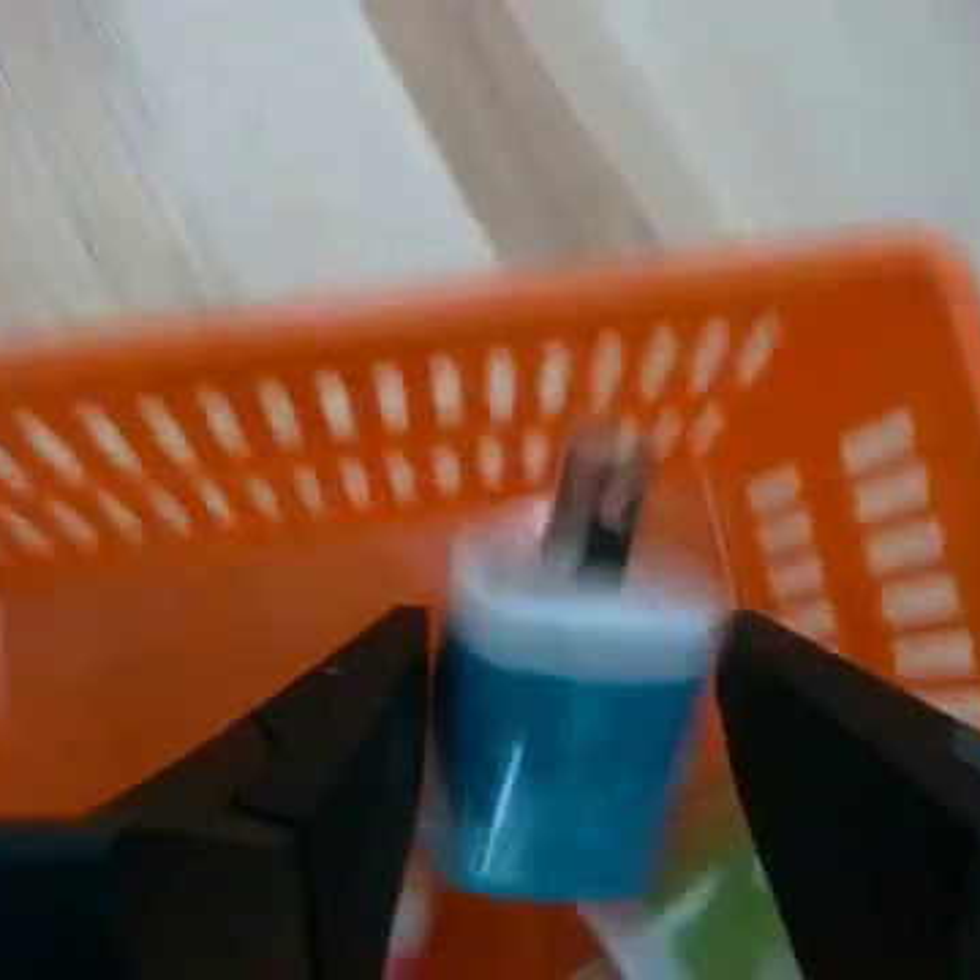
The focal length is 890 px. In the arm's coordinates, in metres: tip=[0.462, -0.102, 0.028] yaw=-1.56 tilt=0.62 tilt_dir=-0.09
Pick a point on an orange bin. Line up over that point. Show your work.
Orange bin: at (110, 477)
Where the gripper would land: (577, 645)
Error right in the image ~ -0.061 m
Error up in the image ~ 0.022 m
Image right, in the arm's axes = (cos(yaw), sin(yaw)) = (cos(-1.56), sin(-1.56)) = (0.011, -1.000)
Image up, in the arm's axes = (-sin(yaw), cos(yaw)) = (1.000, 0.011)
Move = error right * image right + error up * image up = -0.061 * (0.011, -1.000) + 0.022 * (1.000, 0.011) = (0.021, 0.061) m
Goal = tip + move = (0.462, -0.102) + (0.021, 0.061) = (0.483, -0.041) m
Distance to move = sqrt(0.021**2 + 0.061**2) = 0.065 m
Lined up to begin with (within 0.02 m)? 0.065 >= 0.02, so no
